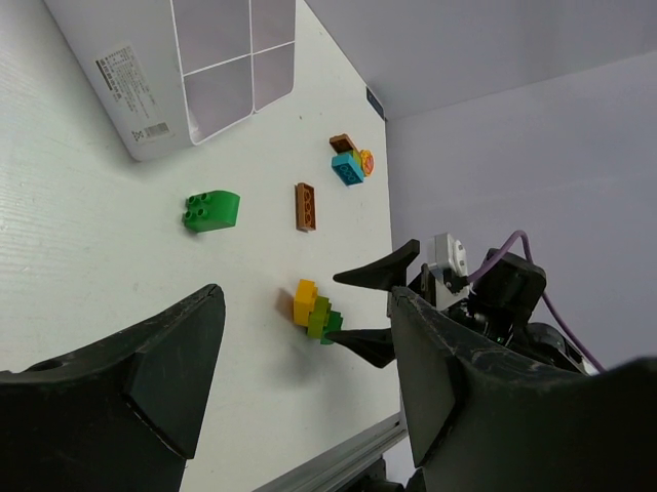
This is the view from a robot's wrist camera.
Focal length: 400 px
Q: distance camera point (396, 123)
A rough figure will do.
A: It's roughly 41 inches from the lens.
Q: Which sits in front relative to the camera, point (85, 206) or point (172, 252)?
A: It's point (85, 206).
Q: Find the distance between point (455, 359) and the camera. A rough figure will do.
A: I'd say 3 inches.
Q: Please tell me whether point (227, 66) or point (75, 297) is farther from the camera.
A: Looks like point (227, 66).
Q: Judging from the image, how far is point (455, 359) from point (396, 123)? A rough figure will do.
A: Around 40 inches.
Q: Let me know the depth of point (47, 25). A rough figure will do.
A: Its depth is about 11 inches.
